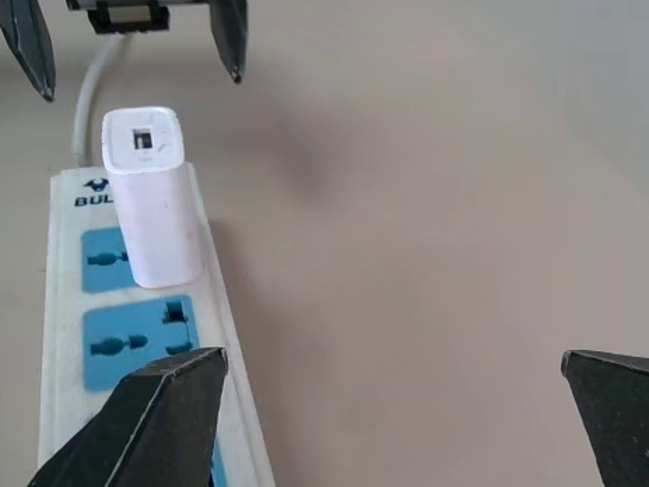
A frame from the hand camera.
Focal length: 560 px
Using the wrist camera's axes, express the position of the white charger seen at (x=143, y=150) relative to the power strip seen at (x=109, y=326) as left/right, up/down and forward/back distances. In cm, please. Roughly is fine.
right 1 / up 6 / back 1
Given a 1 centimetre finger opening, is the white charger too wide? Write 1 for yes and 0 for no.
1
